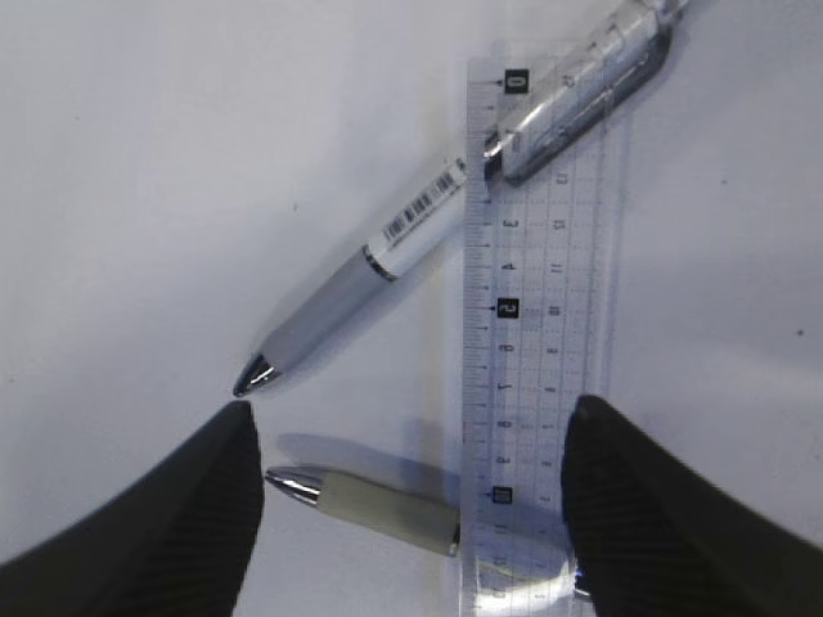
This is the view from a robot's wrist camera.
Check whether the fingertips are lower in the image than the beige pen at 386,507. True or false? False.
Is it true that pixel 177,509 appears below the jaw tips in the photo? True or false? True.
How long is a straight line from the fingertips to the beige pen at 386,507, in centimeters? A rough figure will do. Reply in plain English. From the end effector fingertips to the beige pen at 386,507 it is 6 centimeters.
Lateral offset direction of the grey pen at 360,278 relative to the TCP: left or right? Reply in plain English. In this image, the grey pen at 360,278 sits on the gripper's left.
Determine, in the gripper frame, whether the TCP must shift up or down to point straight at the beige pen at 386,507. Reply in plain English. In the tool frame, the vertical direction toward the beige pen at 386,507 is down.
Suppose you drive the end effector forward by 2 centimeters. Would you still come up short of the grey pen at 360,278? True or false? True
